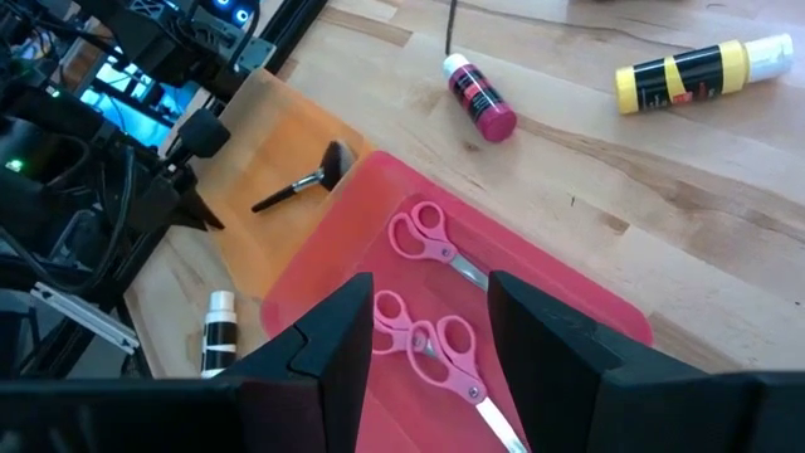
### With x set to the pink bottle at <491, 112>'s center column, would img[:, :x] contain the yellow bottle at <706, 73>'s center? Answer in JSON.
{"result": "no"}

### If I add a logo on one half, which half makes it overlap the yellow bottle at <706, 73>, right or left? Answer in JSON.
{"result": "right"}

